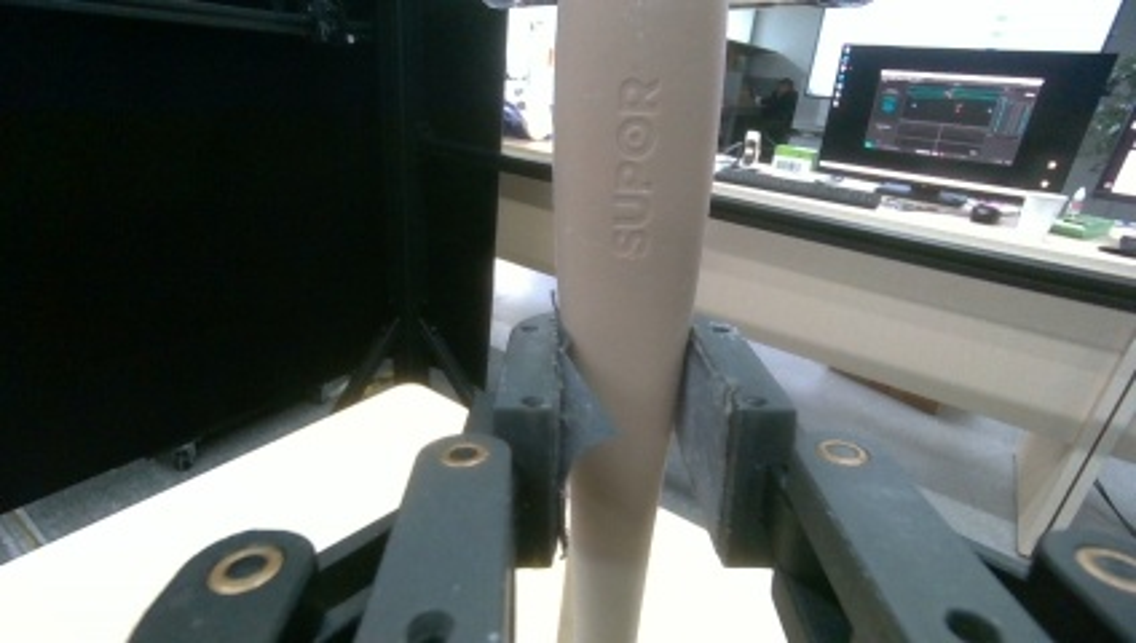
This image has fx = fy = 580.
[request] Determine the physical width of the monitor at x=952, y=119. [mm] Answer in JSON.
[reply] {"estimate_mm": 329}
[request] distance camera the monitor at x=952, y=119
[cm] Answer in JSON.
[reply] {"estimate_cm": 143.6}
